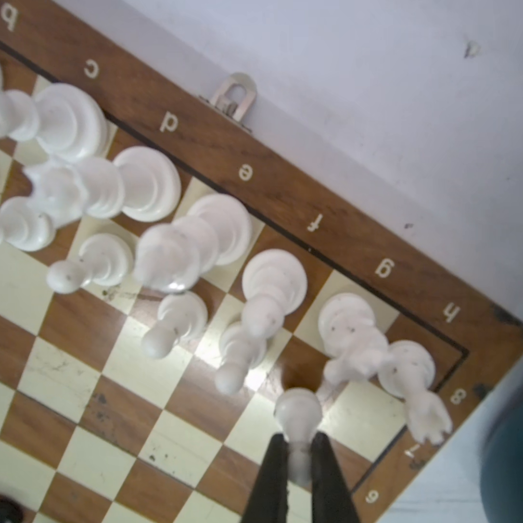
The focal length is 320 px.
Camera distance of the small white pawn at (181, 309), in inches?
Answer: 4.0 inches
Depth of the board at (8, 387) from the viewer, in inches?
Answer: 4.8 inches
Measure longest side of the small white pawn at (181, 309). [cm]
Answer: 2.2 centimeters
